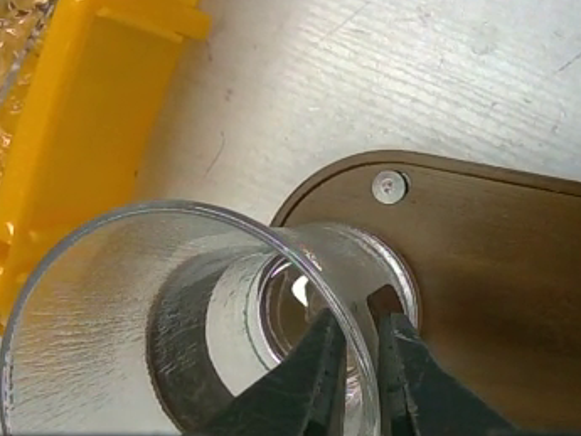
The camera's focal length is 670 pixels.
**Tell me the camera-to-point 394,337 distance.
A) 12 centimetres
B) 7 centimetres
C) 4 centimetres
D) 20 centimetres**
A

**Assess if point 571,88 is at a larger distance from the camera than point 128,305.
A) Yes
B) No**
A

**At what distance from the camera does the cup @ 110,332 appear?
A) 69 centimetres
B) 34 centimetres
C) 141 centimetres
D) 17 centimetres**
D

